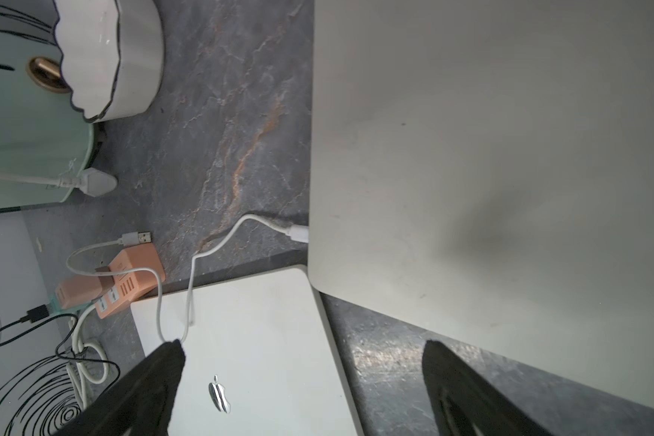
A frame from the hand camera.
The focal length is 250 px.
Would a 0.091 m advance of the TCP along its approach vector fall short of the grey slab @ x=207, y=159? Yes.
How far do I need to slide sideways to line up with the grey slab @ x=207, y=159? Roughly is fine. Around 9 cm to the left.
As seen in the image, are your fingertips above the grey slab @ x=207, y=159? No.
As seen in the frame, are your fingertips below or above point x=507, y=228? In the frame, the fingertips are below point x=507, y=228.
